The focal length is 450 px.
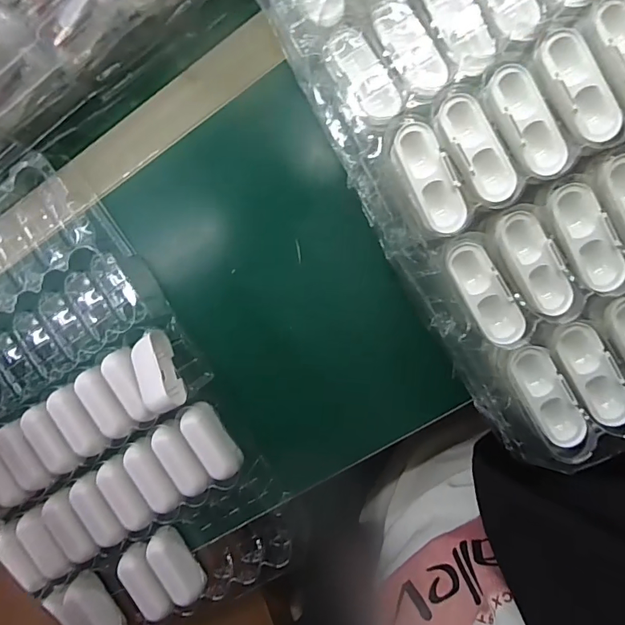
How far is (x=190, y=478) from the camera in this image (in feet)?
1.18

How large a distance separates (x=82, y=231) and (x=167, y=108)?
12.3cm

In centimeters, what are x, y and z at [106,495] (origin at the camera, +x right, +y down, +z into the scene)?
(-17.2, 15.3, 37.3)

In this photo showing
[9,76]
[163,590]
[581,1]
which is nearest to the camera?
[581,1]

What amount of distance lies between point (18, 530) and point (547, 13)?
1.798ft

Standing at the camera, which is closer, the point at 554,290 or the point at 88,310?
the point at 554,290

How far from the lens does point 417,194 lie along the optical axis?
26.2cm

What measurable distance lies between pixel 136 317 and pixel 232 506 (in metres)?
0.18

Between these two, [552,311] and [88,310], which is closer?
[552,311]

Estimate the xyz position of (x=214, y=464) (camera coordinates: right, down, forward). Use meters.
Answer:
(-0.078, 0.120, 0.354)

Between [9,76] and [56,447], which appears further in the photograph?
[56,447]

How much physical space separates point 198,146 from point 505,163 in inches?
9.21

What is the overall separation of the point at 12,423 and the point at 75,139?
250 mm

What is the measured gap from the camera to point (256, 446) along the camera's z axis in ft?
1.25

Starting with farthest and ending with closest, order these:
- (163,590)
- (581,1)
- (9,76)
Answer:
(163,590) → (9,76) → (581,1)

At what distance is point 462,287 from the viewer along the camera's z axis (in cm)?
27.3

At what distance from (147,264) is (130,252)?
0.02 metres

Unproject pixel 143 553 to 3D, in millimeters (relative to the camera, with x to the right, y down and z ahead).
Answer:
(-143, 204, 378)

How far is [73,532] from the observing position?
383mm

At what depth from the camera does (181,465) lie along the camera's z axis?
0.36m

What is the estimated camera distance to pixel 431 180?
0.861 feet

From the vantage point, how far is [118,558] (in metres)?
0.38

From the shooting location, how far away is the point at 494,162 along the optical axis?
0.26 m
